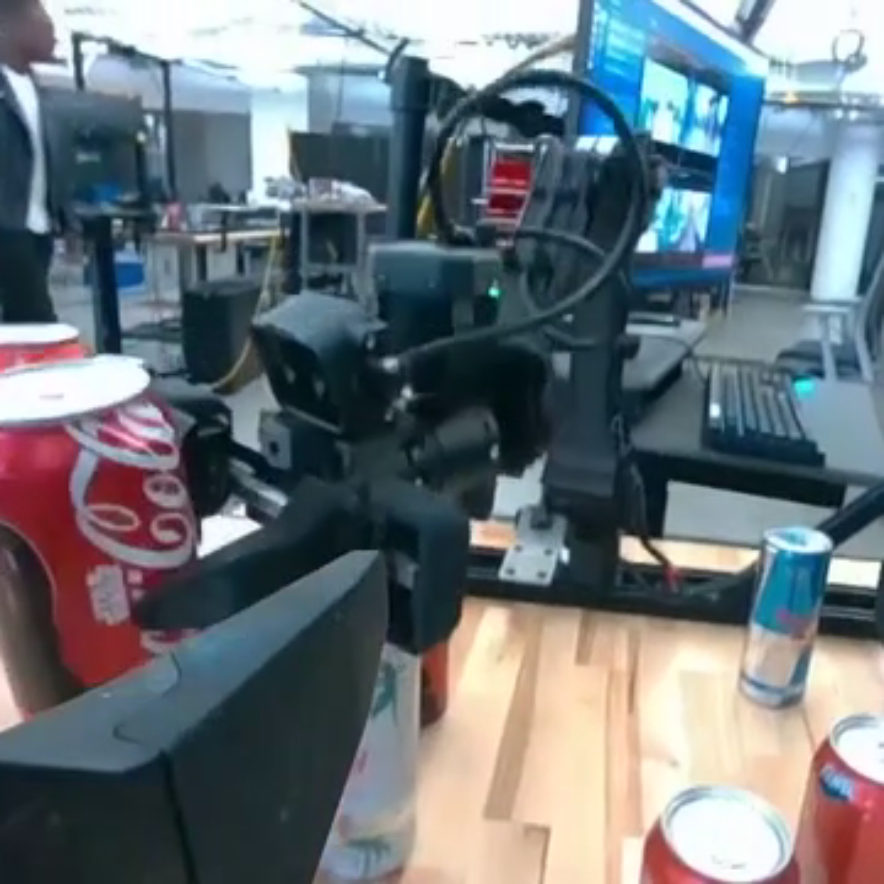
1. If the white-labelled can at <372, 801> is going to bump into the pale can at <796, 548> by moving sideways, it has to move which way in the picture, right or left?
right
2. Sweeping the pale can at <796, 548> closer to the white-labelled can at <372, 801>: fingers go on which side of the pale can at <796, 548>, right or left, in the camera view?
right
